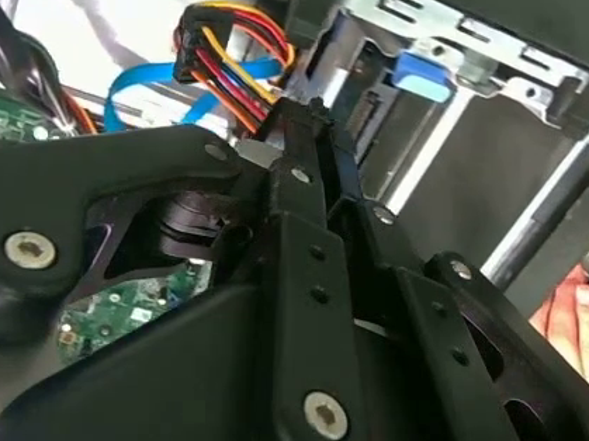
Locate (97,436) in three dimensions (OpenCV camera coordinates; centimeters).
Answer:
(-2.0, 2.2, 5.7)

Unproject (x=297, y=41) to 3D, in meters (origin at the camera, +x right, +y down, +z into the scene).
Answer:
(0.001, -0.048, 0.147)

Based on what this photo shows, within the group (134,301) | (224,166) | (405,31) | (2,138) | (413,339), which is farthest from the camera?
(134,301)

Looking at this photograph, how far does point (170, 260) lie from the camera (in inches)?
4.26

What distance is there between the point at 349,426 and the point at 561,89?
0.482ft

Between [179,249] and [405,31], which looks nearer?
[179,249]

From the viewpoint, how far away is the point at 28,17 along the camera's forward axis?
0.289 metres

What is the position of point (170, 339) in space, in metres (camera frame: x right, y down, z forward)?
(-0.016, 0.015, 0.073)

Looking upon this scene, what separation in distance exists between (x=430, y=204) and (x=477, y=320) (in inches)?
7.19

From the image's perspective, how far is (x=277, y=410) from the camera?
0.062m

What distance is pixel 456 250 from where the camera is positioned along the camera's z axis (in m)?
0.256

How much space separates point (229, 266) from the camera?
0.112m

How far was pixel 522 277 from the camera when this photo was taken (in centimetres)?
20.2

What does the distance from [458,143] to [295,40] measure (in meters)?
0.154

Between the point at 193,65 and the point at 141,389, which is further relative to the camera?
the point at 193,65

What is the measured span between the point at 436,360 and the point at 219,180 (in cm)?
5.2

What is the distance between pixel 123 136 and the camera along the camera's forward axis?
0.099 metres

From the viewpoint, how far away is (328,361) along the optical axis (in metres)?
0.072

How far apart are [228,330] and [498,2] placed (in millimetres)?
116

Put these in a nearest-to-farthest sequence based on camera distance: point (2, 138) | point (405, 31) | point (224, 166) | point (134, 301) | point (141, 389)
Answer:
point (141, 389) < point (224, 166) < point (405, 31) < point (2, 138) < point (134, 301)

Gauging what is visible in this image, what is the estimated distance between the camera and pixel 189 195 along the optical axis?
0.344ft

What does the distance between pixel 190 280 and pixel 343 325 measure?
31.9 centimetres

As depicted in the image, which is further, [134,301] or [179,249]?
[134,301]
